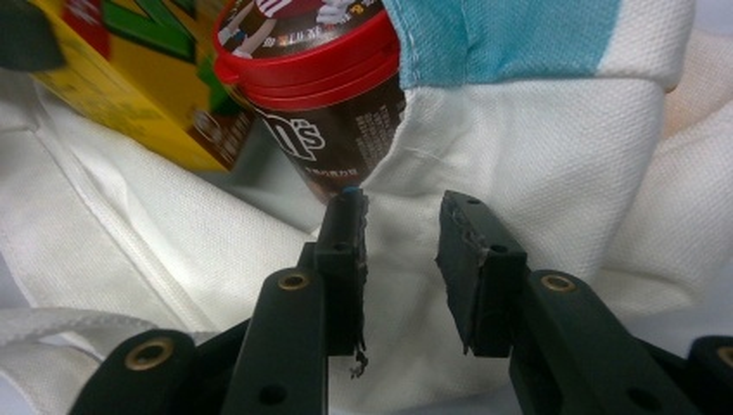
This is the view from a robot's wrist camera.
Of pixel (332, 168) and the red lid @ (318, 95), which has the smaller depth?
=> red lid @ (318, 95)
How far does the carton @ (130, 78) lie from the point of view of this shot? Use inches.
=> 4.4
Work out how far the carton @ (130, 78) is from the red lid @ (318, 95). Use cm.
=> 6.0
